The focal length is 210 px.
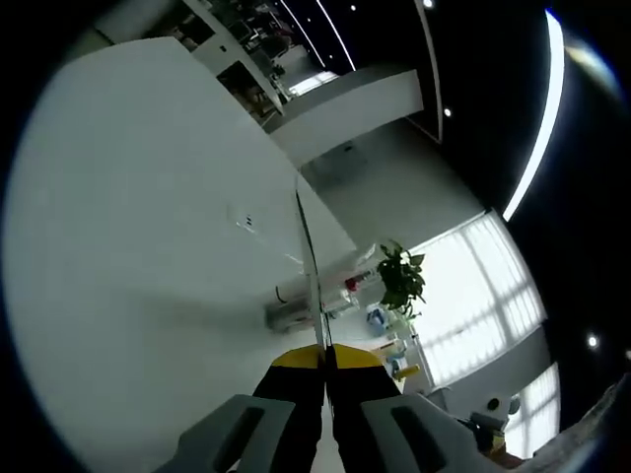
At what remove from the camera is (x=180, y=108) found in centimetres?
25.7

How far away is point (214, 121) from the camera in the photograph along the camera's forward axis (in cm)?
36.9

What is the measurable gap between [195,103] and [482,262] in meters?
2.87

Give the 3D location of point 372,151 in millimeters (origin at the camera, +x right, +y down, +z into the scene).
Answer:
(777, -1609, 3073)

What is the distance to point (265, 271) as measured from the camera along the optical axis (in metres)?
0.34

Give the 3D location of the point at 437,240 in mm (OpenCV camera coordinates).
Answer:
(1418, -111, 2353)

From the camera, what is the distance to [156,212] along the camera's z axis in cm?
17.1

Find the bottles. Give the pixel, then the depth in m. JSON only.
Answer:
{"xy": [293, 313], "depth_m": 0.263}

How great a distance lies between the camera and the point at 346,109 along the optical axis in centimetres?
211.9

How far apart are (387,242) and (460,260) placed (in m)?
0.98

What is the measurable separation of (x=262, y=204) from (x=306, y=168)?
3273 millimetres

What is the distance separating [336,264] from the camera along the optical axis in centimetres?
25.5

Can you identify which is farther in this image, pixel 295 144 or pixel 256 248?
pixel 295 144

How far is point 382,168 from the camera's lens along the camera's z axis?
2903 mm

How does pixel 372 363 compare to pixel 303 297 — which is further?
pixel 303 297

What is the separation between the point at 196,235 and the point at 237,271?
7.7cm

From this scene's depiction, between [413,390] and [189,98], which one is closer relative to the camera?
[189,98]

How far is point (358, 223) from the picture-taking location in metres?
2.77

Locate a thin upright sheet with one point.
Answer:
(309, 271)
